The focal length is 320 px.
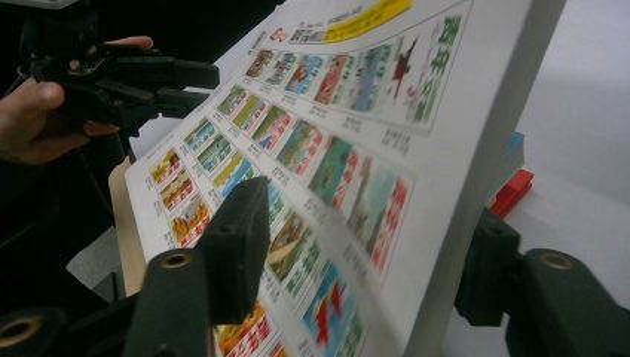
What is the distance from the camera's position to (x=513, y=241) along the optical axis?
0.230ft

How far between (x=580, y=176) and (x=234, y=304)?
6.72 inches

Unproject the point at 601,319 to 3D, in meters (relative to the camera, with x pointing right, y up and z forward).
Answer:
(0.046, -0.023, 0.052)

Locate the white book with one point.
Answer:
(335, 95)

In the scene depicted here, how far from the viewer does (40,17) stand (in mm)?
228

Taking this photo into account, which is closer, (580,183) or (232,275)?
(232,275)

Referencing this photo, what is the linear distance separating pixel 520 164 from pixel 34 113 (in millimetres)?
336

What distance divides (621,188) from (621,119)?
0.042 m

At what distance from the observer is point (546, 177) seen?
0.161 meters

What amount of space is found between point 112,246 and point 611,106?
1841 millimetres

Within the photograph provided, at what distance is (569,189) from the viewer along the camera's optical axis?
0.503 feet

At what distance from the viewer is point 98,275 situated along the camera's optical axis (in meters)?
1.480

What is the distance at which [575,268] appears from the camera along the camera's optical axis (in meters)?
0.063

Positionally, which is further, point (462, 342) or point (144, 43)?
point (144, 43)

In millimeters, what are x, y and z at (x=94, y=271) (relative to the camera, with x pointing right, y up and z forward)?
(-1041, -438, 1516)

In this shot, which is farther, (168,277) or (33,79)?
(33,79)

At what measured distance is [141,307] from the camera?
0.176ft

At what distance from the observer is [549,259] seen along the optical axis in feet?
0.218
